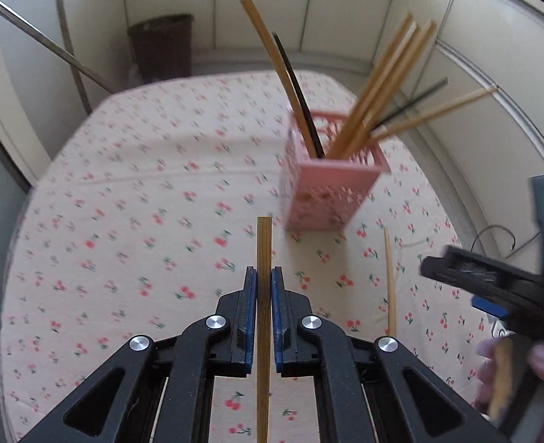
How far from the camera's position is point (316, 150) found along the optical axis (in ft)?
0.70

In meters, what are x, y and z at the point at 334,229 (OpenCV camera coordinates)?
(0.068, 0.008, 0.260)

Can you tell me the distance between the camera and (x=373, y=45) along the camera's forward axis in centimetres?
93.8

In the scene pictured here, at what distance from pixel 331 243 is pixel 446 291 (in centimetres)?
16.3

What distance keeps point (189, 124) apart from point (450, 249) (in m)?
0.34

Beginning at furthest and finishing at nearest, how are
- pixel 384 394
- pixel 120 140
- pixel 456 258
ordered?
pixel 120 140 → pixel 456 258 → pixel 384 394

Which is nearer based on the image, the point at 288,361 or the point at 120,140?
the point at 288,361

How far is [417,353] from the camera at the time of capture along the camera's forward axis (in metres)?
0.20

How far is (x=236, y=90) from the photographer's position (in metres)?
0.38

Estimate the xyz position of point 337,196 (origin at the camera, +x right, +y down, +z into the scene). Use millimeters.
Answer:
(57, -22, 206)

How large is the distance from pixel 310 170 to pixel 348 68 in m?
1.25

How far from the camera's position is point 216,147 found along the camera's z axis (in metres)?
0.30

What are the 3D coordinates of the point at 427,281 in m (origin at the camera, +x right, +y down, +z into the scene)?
(0.181, 0.071, 0.239)

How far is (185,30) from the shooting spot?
0.63 metres

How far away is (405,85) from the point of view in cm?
84.0

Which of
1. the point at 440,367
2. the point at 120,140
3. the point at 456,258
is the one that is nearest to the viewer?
the point at 456,258

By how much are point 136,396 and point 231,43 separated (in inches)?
47.82

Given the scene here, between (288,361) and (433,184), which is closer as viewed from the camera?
(288,361)

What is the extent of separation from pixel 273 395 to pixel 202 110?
1.226 feet

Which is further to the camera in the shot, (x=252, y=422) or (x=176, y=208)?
(x=176, y=208)

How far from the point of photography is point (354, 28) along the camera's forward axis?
861 millimetres

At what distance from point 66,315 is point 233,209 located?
0.22 m

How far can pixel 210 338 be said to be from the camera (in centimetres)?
6.8
